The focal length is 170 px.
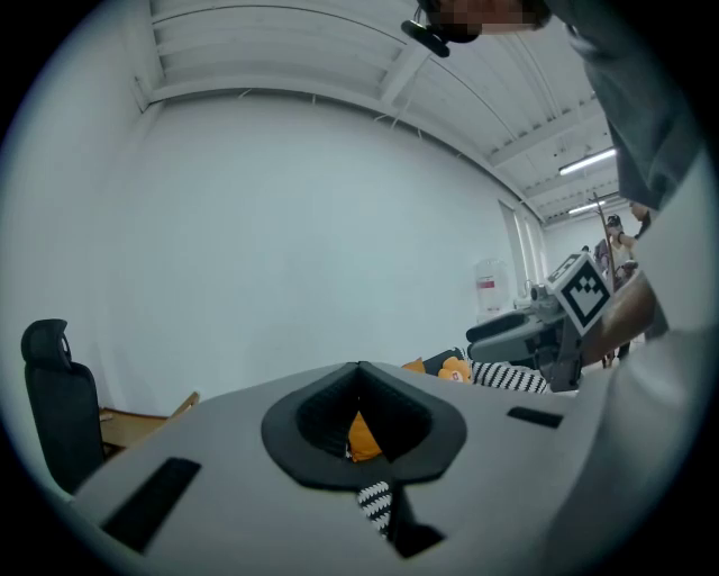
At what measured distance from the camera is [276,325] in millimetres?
747

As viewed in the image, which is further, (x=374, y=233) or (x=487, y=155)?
(x=487, y=155)

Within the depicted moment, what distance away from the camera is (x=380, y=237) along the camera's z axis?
3.364 feet

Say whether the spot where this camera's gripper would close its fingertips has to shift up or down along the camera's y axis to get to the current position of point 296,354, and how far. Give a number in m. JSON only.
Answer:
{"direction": "down", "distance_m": 0.293}

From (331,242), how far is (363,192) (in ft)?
1.392

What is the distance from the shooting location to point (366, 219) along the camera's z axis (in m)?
1.008

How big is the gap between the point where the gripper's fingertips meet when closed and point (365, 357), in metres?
0.852

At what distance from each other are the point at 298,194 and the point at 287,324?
70.6cm

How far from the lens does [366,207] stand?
102.1cm

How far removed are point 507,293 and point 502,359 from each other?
59.18 inches

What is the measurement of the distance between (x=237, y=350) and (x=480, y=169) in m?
3.321

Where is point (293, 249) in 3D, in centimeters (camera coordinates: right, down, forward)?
(-32.8, -17.6, 82.2)

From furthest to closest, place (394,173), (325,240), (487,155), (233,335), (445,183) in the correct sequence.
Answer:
(487,155)
(445,183)
(394,173)
(325,240)
(233,335)

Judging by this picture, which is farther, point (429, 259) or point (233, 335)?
point (429, 259)

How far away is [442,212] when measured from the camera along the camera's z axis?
1.308 m

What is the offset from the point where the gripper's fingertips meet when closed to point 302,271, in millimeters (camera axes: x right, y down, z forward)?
(-287, -114, 716)

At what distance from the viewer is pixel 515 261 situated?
201.1cm

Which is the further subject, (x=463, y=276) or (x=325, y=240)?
(x=463, y=276)

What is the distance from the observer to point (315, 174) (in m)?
0.913

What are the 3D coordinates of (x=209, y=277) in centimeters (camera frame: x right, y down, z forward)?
(-69.8, -3.0, 64.7)

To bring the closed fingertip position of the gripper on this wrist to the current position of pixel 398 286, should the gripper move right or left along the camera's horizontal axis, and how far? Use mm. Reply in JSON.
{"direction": "right", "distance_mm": 237}

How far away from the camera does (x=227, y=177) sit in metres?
0.709

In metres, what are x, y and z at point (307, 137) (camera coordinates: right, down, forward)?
(-0.349, -0.997, 0.922)

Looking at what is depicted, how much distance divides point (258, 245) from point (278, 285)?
22.0 centimetres

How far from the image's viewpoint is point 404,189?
1.174 m

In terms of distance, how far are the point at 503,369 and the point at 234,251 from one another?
1.696m

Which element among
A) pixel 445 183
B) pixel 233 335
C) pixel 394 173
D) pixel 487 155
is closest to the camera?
pixel 233 335
